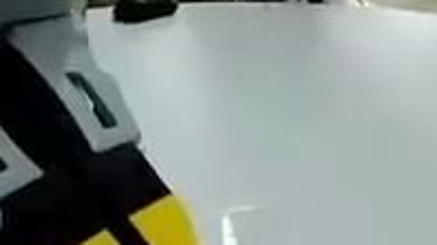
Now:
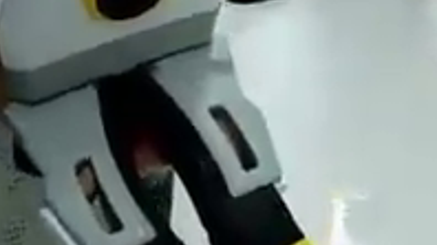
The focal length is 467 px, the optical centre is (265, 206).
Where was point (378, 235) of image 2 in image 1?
[273, 240]
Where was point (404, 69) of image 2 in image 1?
[290, 81]
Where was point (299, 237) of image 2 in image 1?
moved
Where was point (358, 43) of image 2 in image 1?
[244, 57]
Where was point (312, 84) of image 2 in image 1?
[198, 99]
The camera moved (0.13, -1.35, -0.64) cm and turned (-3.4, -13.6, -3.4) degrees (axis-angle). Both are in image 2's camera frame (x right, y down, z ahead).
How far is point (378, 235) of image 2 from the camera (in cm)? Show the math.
In image 1: (273, 240)
Lens distortion: small
Corrected for the turn = (273, 240) rotated by (3.4, 13.6, 3.4) degrees = (385, 217)
Disparity in y = 217 − 235 = -18 px
Pixels from centre = 217 − 206 = 11 px
Depth = (focal length × move down − pixels from centre × move ahead) ÷ disparity = (467 × (-1.35) − 11 × (-0.64)) ÷ (-18) = (-630.45 − (-7.04)) ÷ (-18) = -623.41 ÷ (-18) = 34.6 cm
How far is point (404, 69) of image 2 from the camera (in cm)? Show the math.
In image 1: (290, 81)
Lens distortion: too large to triangulate
Depth ≈ 50.9 cm
